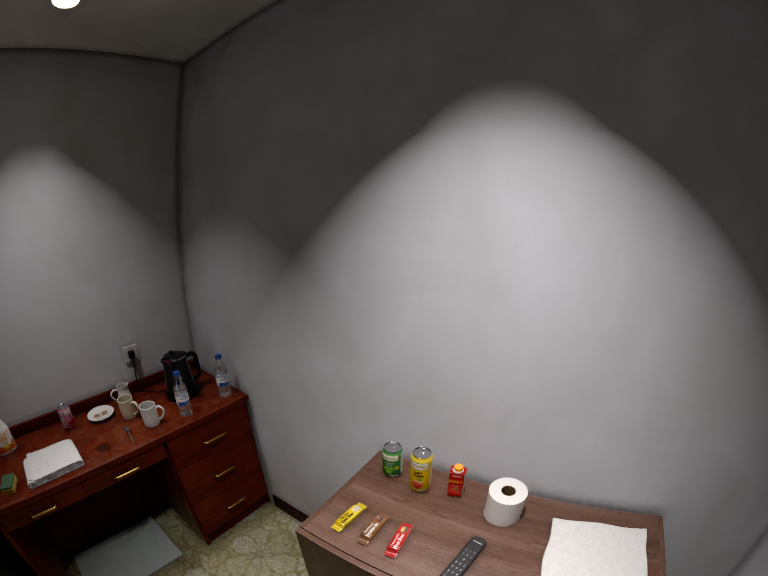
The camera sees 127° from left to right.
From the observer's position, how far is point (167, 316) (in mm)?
1627

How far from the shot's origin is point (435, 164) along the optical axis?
0.864 meters

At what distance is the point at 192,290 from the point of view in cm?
166.5

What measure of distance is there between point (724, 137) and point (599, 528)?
1057mm

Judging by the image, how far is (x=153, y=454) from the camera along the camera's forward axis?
43.70 inches

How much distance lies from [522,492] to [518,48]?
1.161 meters

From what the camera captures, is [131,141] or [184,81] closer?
[131,141]

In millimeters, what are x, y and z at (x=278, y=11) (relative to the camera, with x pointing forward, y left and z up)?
(1029, 420, 1102)

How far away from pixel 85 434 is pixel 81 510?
0.625 meters

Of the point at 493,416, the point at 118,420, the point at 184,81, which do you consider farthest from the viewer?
the point at 184,81

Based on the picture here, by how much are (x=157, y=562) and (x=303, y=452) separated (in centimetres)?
109.2

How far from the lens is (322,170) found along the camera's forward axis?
3.474 ft

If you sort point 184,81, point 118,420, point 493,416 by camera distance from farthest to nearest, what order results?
point 184,81 → point 118,420 → point 493,416

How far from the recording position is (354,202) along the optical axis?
1.019 m

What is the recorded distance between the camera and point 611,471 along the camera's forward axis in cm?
74.2

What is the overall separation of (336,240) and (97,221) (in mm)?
1223

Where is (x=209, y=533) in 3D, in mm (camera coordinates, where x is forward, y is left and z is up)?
(1328, 909, -1279)

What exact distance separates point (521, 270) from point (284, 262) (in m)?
0.820

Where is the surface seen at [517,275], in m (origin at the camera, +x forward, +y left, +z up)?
(0.812, -0.329, 0.031)

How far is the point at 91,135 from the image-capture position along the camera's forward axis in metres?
1.105

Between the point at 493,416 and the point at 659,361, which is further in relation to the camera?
the point at 493,416

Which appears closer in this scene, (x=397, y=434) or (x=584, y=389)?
(x=584, y=389)

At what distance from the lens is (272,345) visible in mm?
1364
